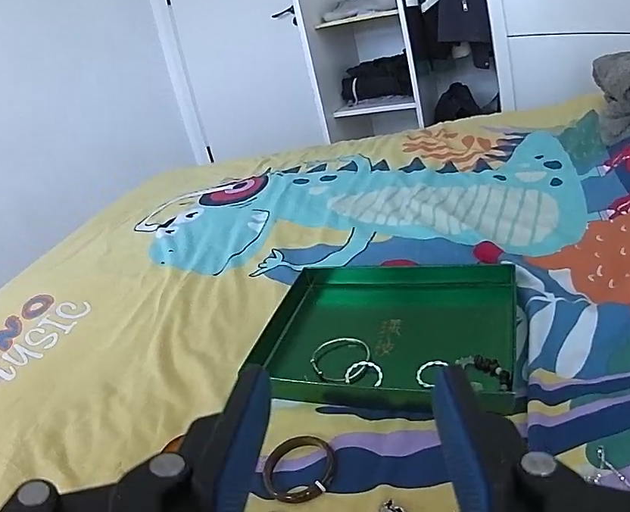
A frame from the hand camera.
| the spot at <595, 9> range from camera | 120.4 cm |
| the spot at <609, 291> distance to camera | 47.1 cm |
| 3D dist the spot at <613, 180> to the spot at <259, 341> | 64.3 cm |
